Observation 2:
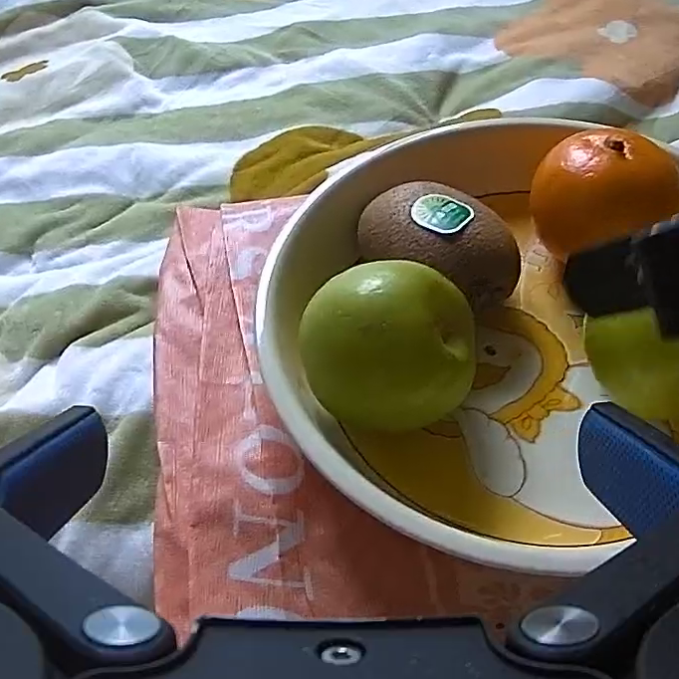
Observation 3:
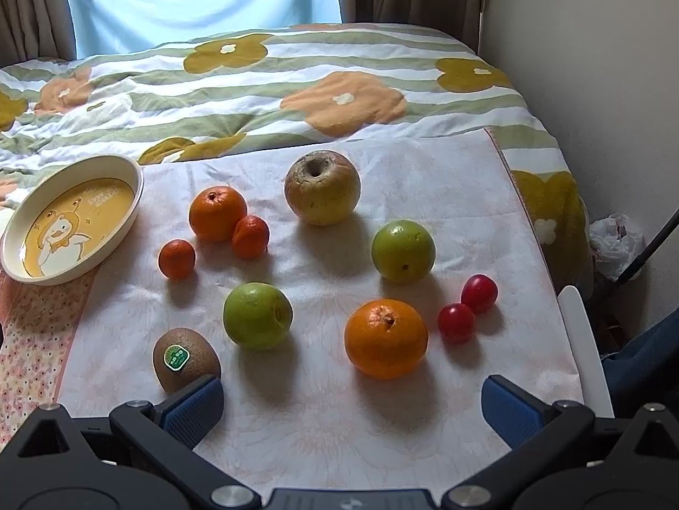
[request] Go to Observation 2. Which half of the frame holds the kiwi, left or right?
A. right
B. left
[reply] A.
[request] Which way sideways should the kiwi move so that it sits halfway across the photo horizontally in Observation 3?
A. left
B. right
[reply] B.
